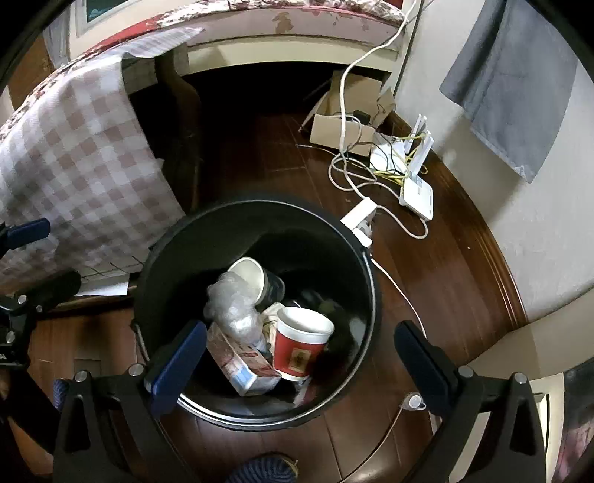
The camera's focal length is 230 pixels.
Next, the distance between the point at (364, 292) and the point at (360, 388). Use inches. 10.7 inches
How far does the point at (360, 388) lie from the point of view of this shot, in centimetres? 37.0 centimetres
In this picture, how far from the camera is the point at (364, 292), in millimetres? 214 millimetres
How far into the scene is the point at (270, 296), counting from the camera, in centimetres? 32.2 centimetres
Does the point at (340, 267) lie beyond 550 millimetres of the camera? no
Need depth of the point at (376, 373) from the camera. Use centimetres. 38.5 centimetres
